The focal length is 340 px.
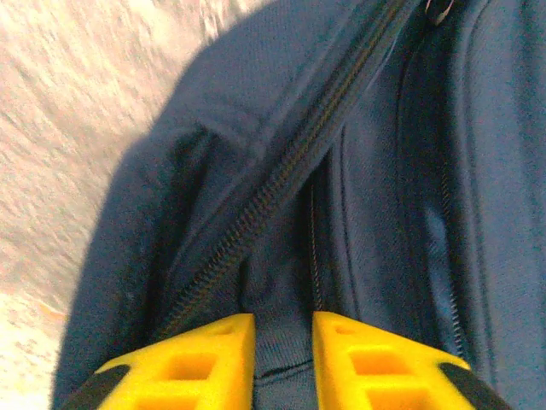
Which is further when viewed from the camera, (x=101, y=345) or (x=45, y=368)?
(x=45, y=368)

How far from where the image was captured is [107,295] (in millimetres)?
77

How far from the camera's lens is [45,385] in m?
0.109

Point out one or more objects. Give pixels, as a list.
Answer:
- zipper (281, 179)

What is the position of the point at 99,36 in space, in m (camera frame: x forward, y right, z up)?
(0.111, -0.059, 0.056)

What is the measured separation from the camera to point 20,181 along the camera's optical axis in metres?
0.104

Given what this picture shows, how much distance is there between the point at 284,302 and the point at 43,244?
80 millimetres

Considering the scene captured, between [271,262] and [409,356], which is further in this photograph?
[271,262]

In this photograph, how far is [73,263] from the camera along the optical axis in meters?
0.110

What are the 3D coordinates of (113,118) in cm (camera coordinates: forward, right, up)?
(11.3, -5.6, 3.0)

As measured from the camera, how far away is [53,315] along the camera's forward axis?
10.9 centimetres

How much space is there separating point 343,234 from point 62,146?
9.7 centimetres

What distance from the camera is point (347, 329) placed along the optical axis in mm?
79

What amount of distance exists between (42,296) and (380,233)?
0.115 m

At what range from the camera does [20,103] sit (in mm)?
103

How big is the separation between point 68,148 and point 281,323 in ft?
0.295

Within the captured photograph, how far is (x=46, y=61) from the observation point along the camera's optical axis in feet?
0.346
